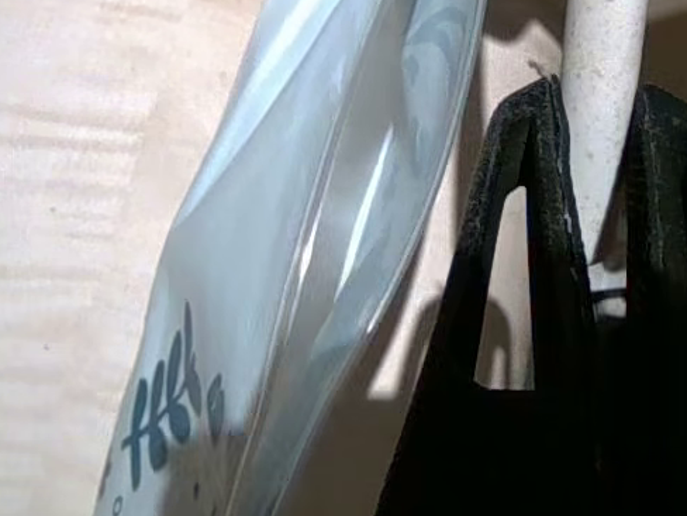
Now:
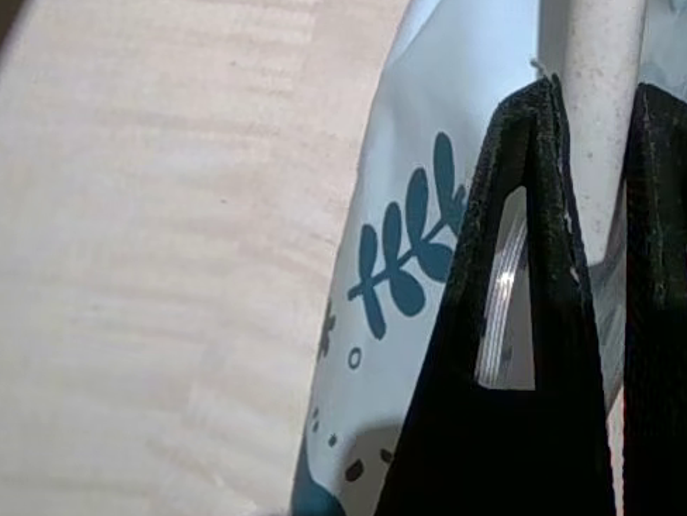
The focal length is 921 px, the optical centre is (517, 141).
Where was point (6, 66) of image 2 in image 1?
out of view
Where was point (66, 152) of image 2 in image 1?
out of view
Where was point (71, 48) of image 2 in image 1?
out of view
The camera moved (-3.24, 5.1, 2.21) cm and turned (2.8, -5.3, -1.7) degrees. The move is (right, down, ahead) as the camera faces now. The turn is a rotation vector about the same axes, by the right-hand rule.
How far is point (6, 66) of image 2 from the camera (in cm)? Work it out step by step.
In image 1: out of view, so can't triangulate
Depth ≈ 24.7 cm
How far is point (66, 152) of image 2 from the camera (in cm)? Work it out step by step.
In image 1: out of view, so can't triangulate
Depth ≈ 24.1 cm
